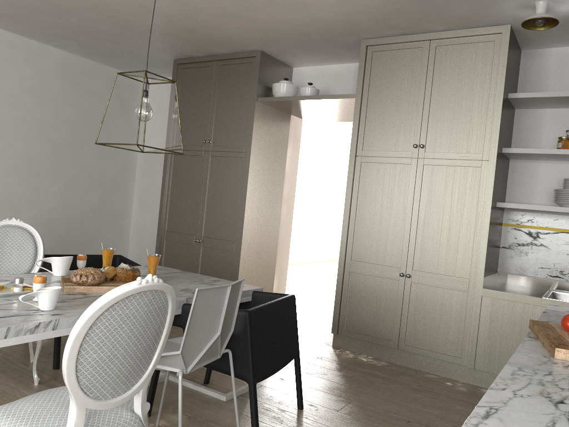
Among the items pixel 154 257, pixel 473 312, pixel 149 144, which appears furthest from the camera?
pixel 473 312

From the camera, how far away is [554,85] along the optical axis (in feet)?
11.6

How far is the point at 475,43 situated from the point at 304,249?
6.39 m

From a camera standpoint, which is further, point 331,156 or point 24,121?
point 331,156

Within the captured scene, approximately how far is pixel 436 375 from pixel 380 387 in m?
0.58

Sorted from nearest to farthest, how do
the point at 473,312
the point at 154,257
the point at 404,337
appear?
the point at 154,257
the point at 473,312
the point at 404,337

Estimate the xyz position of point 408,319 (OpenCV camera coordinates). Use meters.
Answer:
(0.88, 0.75, 3.51)

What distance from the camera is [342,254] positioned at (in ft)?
12.4

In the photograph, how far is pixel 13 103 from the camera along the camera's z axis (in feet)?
15.0

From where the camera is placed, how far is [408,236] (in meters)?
3.52

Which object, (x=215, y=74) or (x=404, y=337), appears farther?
(x=215, y=74)

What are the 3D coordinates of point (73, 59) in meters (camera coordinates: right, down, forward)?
(-2.15, -1.57, 5.03)

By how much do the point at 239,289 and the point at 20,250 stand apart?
5.01 feet

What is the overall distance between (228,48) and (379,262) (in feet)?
7.43

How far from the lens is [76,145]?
516 cm

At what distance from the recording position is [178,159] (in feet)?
15.7

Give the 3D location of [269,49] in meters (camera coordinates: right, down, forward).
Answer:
(-0.13, -1.41, 4.22)

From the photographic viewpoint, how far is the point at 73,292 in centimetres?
218

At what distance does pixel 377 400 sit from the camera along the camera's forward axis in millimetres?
2828

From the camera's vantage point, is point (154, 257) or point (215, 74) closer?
point (154, 257)

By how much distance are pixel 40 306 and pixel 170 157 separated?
123 inches

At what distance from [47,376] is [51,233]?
2.65m

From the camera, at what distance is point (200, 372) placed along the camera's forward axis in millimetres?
2982
